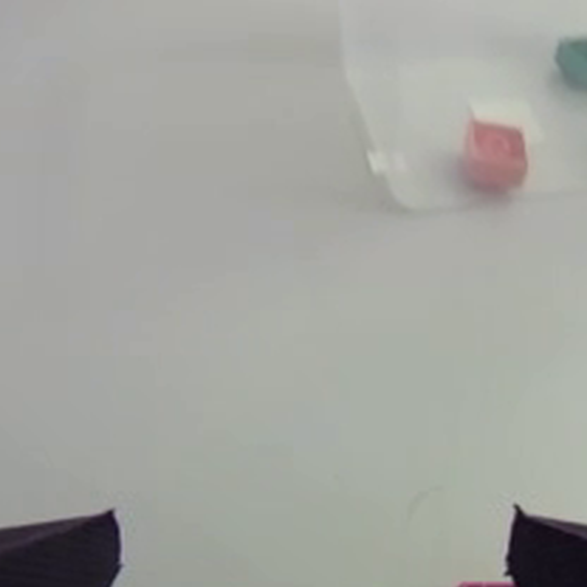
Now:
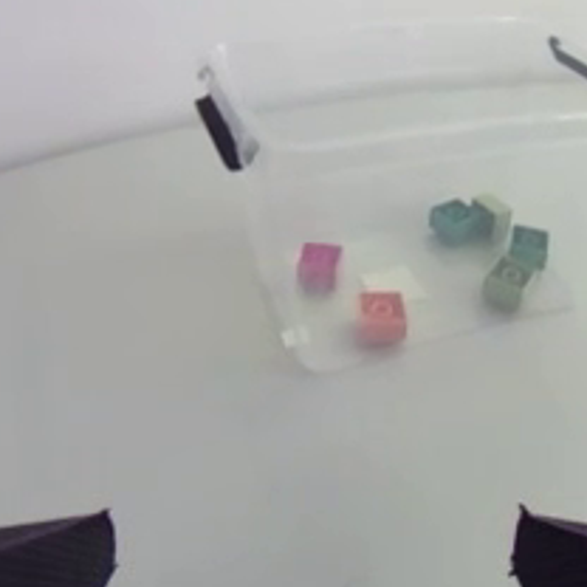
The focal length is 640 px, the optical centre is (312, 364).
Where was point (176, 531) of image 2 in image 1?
[209, 393]
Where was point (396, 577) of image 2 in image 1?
[478, 489]
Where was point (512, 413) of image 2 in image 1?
out of view
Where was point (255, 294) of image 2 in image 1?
[337, 107]
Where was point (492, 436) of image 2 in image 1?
out of view
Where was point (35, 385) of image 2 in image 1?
[54, 192]
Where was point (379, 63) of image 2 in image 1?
out of view
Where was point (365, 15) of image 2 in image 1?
out of view
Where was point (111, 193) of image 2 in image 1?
out of view
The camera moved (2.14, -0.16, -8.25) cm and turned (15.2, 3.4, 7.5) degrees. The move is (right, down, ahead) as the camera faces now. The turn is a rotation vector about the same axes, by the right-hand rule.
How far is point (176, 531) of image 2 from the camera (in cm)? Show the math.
Same point in image 1: (209, 393)
Lens distortion: too large to triangulate
Depth by eye ~ 34.7 cm
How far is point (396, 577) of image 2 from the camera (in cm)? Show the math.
Same point in image 1: (478, 489)
Lens distortion: too large to triangulate
Depth by eye ~ 32.6 cm
